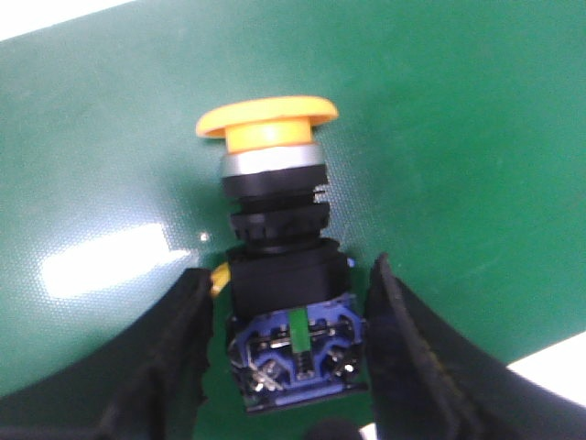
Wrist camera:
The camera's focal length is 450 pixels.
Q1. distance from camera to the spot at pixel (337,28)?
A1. 14.8cm

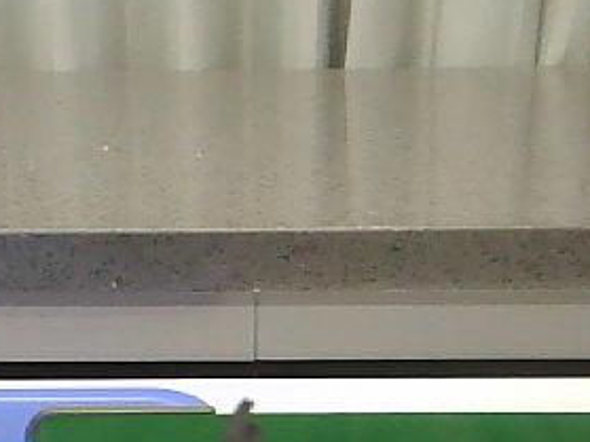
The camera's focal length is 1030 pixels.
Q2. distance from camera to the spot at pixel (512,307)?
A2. 62.3cm

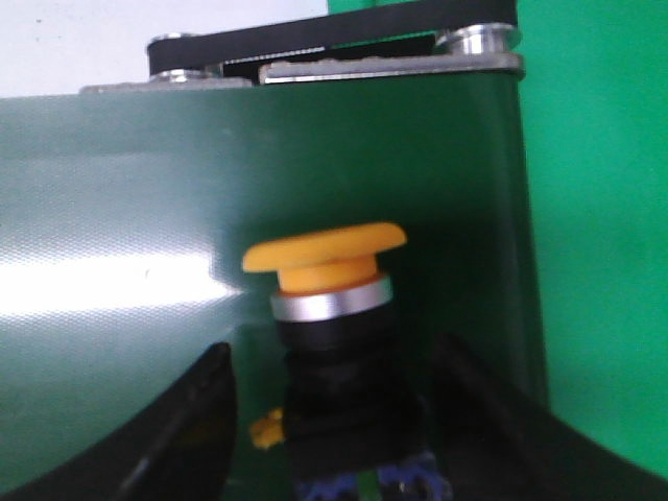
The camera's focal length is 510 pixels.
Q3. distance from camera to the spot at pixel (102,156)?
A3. 14.4cm

